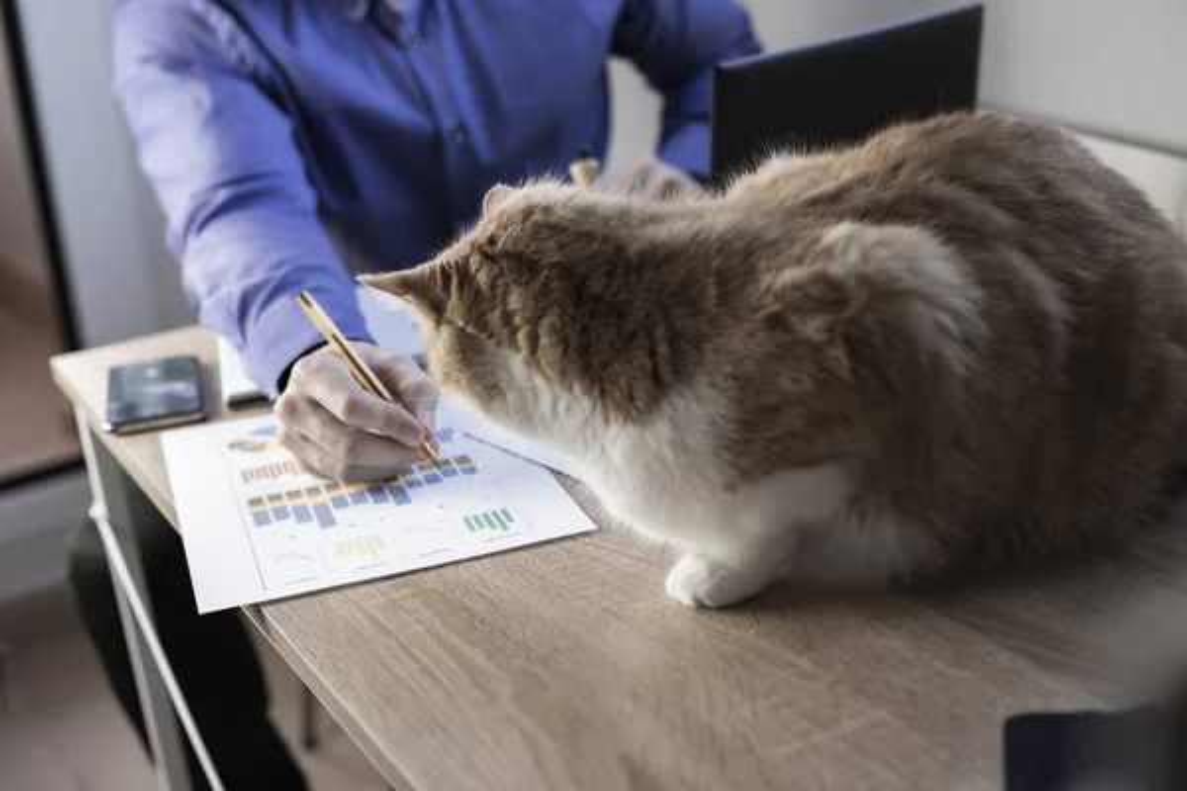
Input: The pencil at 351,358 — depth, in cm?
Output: 115.2 cm from the camera.
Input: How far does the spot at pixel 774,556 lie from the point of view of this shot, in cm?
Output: Maybe 98.4 cm.
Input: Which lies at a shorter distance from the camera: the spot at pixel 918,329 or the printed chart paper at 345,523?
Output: Looks like the spot at pixel 918,329.
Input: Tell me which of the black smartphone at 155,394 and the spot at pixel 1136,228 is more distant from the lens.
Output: The black smartphone at 155,394 sits farther back.
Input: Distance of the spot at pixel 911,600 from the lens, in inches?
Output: Its depth is about 38.8 in.
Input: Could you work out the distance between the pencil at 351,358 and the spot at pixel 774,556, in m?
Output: That's roughly 0.312 m.
